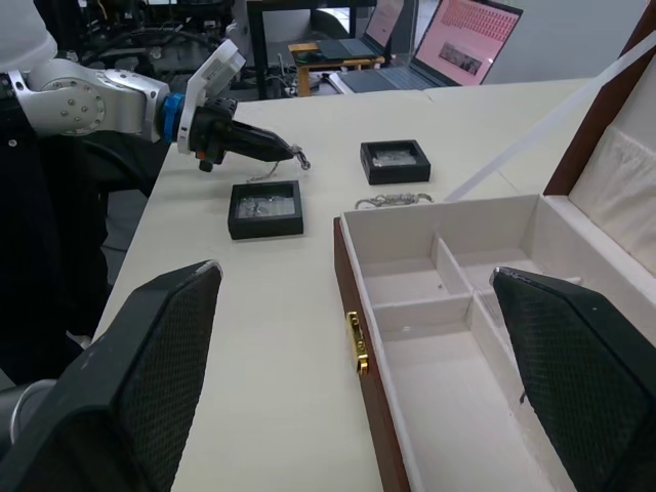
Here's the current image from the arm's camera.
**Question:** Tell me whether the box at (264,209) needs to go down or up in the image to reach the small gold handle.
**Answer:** down

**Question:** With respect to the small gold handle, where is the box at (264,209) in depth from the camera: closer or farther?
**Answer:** farther

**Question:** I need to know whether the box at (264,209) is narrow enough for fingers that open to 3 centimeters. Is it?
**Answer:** no

